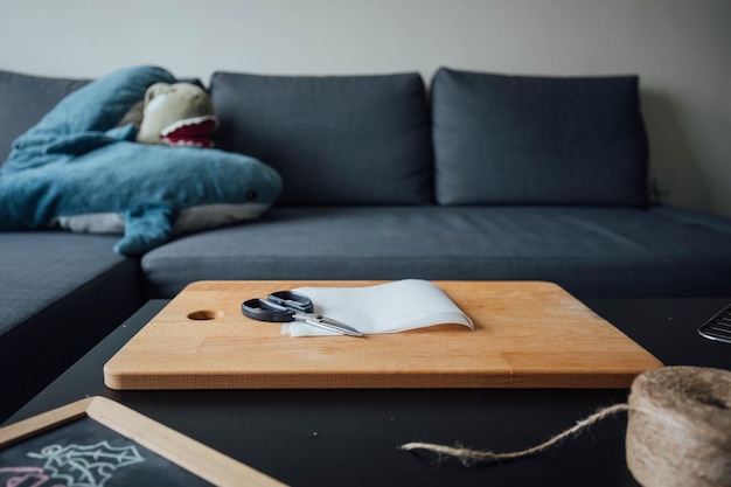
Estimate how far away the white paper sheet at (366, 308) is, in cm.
67.6
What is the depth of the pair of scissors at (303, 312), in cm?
65.3
